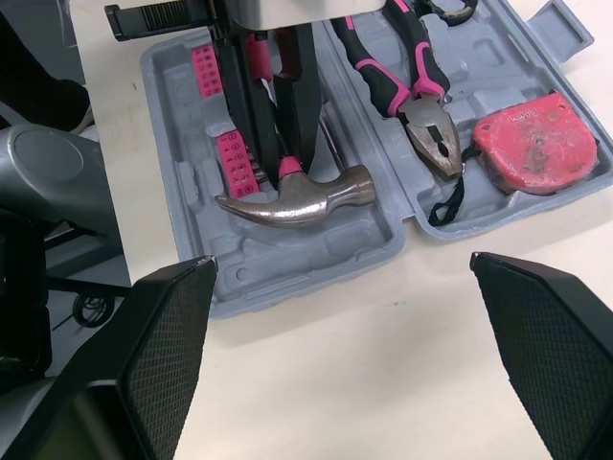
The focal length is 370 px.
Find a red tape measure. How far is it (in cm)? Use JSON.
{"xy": [536, 144], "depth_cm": 20.8}
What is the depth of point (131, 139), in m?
0.269
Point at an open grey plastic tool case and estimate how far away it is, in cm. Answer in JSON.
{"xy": [316, 260], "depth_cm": 21.0}
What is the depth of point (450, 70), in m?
0.237
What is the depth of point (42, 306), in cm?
30.2
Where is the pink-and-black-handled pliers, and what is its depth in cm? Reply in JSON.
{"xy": [422, 85], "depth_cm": 22.8}
